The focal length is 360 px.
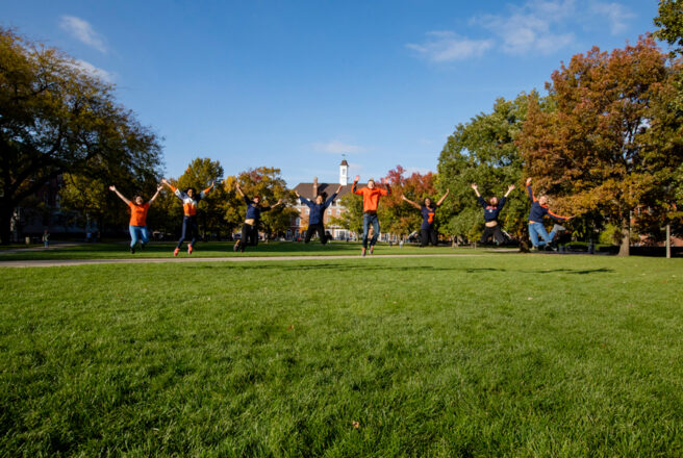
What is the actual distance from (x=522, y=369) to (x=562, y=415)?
97 cm

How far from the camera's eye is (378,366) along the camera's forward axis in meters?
4.05

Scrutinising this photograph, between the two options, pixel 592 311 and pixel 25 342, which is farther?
pixel 592 311

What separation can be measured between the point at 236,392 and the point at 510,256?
28.7m

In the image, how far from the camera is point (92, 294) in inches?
307

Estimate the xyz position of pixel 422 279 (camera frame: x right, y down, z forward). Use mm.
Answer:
(2668, 1669, 11836)

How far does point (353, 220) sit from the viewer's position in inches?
2509

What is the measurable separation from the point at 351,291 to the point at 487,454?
20.9 ft

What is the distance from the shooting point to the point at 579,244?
4762 centimetres

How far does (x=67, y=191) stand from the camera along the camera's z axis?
152 ft

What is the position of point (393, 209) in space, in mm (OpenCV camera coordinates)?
(7099, -2653, 49312)

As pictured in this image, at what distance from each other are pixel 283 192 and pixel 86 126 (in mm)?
26694

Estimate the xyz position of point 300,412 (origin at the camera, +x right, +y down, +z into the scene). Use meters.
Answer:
(-0.35, 1.56, 3.05)

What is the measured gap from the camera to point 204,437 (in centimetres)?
270

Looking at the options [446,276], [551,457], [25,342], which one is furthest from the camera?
[446,276]

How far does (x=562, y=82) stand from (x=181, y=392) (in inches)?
1300

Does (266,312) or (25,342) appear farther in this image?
(266,312)

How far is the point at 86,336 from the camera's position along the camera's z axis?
4836mm

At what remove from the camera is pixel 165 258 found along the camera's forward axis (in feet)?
63.0

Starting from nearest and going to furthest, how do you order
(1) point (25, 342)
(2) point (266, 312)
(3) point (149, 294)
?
1. (1) point (25, 342)
2. (2) point (266, 312)
3. (3) point (149, 294)

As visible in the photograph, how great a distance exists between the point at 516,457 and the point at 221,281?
9.15m

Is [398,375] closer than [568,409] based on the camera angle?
No

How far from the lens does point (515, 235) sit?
131 feet
